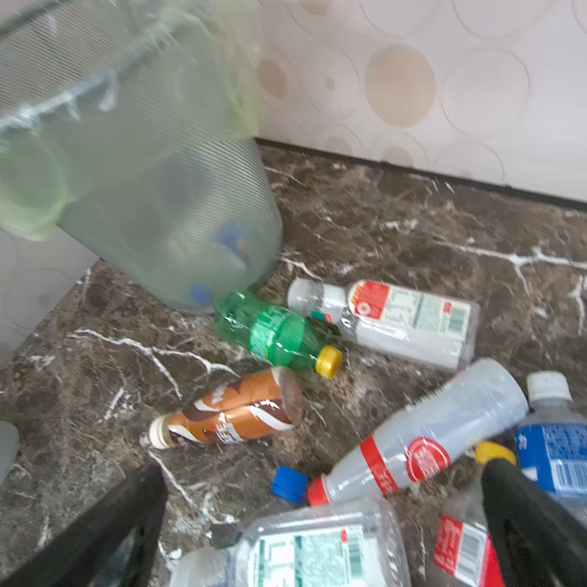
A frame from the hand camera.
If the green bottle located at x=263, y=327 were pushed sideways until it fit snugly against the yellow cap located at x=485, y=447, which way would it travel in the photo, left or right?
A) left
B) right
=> B) right
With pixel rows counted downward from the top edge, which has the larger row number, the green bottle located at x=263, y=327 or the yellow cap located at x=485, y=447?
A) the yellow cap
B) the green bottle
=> A) the yellow cap
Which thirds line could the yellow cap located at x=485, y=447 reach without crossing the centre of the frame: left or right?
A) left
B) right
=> B) right
